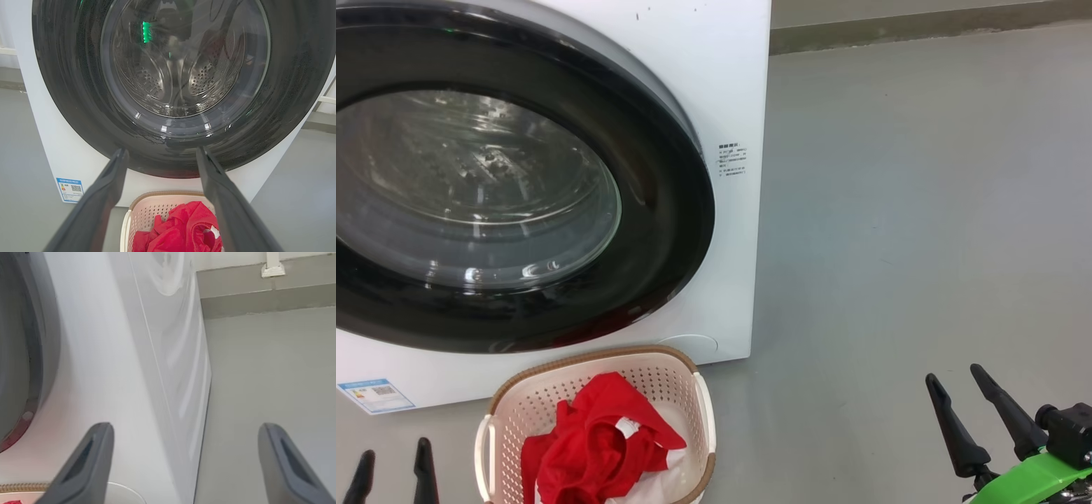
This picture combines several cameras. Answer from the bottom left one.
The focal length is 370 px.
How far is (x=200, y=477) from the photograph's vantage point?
627mm

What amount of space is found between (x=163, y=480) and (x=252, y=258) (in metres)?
0.883

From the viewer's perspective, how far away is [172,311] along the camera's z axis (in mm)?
508

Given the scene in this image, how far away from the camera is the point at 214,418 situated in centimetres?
74.3

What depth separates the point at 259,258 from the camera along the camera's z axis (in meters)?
1.137

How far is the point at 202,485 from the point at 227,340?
495 mm

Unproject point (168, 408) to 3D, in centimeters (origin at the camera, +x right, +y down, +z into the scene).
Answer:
(0.1, 4.2, 46.8)

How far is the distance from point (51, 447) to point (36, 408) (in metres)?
0.108

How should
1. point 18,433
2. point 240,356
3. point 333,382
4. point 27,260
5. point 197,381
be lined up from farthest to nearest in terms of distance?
point 240,356 > point 333,382 > point 197,381 > point 18,433 > point 27,260

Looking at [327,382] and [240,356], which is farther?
[240,356]

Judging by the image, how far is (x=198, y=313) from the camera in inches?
27.42

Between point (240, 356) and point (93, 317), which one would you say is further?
point (240, 356)

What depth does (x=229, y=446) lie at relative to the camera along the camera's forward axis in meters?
0.679

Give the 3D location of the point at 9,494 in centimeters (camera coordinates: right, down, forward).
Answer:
(-22.7, 16.9, 52.0)

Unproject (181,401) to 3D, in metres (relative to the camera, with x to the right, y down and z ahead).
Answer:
(0.023, 0.037, 0.539)

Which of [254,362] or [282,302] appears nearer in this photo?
[254,362]

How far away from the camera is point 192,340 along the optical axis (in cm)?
64.0

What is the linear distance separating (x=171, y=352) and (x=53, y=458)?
214mm

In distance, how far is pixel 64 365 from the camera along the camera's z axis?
1.291 feet

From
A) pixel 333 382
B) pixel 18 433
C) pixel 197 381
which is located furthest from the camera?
pixel 333 382

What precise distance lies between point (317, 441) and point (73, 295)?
0.509 metres

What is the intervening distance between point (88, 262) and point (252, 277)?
0.898 metres

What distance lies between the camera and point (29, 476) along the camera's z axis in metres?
0.521
